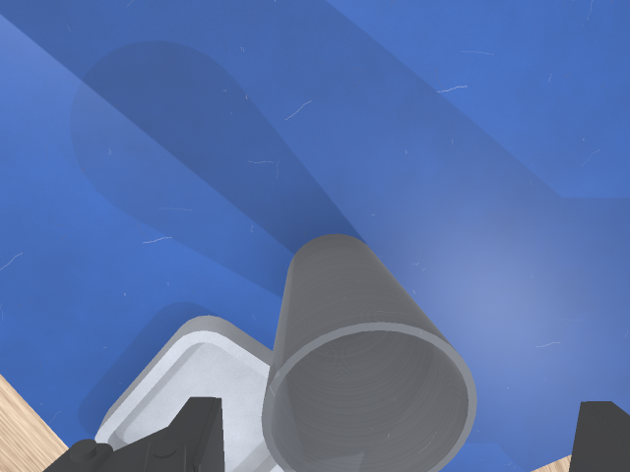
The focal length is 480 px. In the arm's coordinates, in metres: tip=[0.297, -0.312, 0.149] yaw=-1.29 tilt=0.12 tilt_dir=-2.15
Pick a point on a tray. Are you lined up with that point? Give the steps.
Tray: pixel (200, 380)
Going straight down, the gripper lands at: (353, 300)
Gap right in the image ~ -0.075 m
Gap up in the image ~ -0.094 m
Image right, in the arm's axes = (cos(yaw), sin(yaw)) = (cos(-1.29), sin(-1.29)) = (0.277, -0.961)
Image up, in the arm's axes = (-sin(yaw), cos(yaw)) = (0.961, 0.277)
Move = gap right * image right + gap up * image up = -0.075 * (0.277, -0.961) + (-0.094) * (0.961, 0.277) = (-0.111, 0.046) m
Goal = tip + move = (0.297, -0.312) + (-0.111, 0.046) = (0.186, -0.266) m
Length of the move = sqrt((-0.111)**2 + 0.046**2) = 0.120 m
Lined up (within 0.02 m)? 0.120 >= 0.02, so no
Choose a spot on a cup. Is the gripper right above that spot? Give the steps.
Cup: pixel (361, 375)
Going straight down, the gripper lands at: (353, 300)
Gap right in the image ~ 0.011 m
Gap up in the image ~ -0.058 m
Image right, in the arm's axes = (cos(yaw), sin(yaw)) = (cos(-1.29), sin(-1.29)) = (0.277, -0.961)
Image up, in the arm's axes = (-sin(yaw), cos(yaw)) = (0.961, 0.277)
Move = gap right * image right + gap up * image up = 0.011 * (0.277, -0.961) + (-0.058) * (0.961, 0.277) = (-0.053, -0.027) m
Goal = tip + move = (0.297, -0.312) + (-0.053, -0.027) = (0.244, -0.339) m
Length of the move = sqrt((-0.053)**2 + (-0.027)**2) = 0.059 m
Lined up (within 0.02 m)? 0.059 >= 0.02, so no
